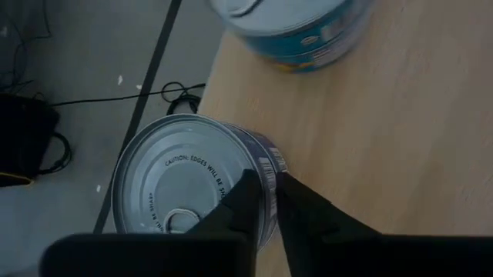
Query: What's the camera depth reading for the can at [187, 157], in centimeters?
Result: Approximately 11 centimetres.
Query: How big is the sideways gap from the hand to the can at [187, 157], and which way, in centimeters?
Result: Left by 4 centimetres.
